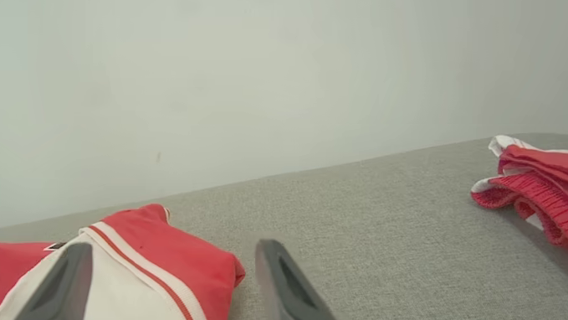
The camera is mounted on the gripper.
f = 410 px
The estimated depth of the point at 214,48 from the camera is 0.592 metres.
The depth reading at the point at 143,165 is 0.627 metres.
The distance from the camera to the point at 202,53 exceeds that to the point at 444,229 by 0.254 metres.
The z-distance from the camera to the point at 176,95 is 0.603 metres.
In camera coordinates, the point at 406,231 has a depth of 0.337 metres.
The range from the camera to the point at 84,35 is 0.557 metres.
